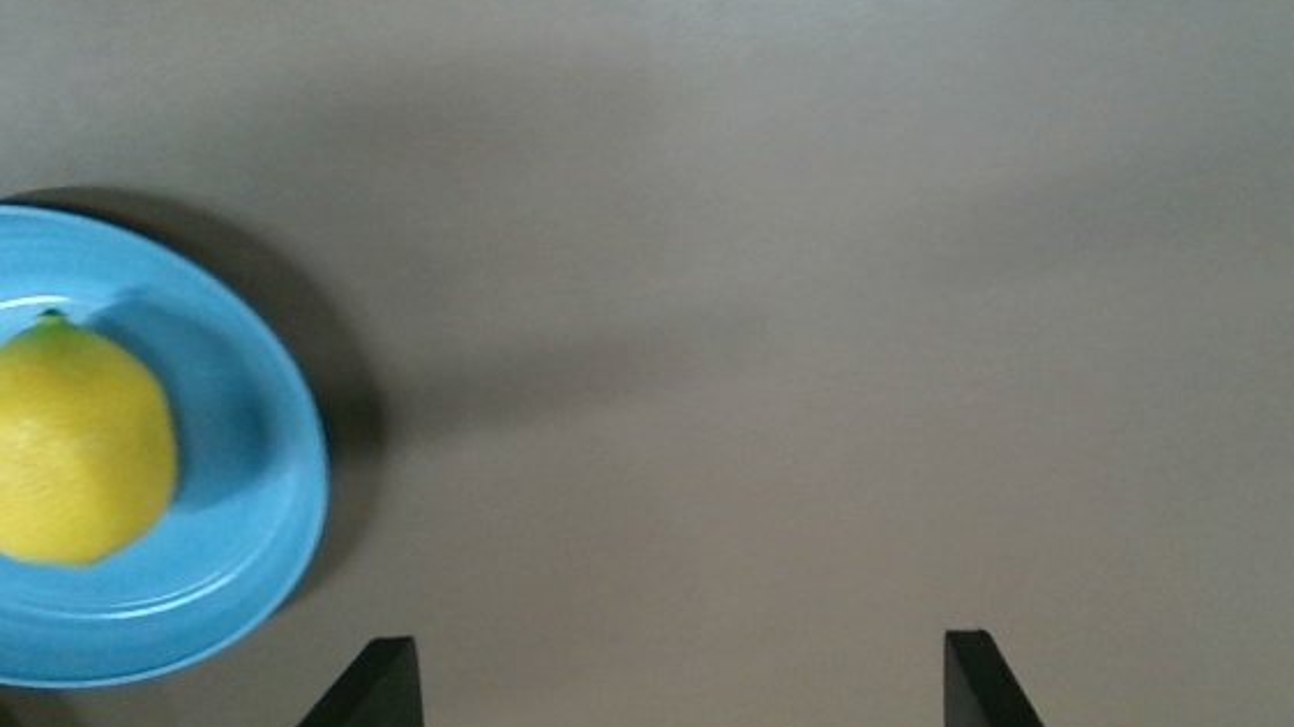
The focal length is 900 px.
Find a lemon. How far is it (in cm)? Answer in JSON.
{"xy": [88, 453], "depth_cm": 29.9}
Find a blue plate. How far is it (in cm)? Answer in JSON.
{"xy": [130, 617], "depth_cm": 36.7}
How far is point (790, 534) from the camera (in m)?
0.417
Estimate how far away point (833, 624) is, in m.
0.437
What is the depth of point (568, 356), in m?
0.375
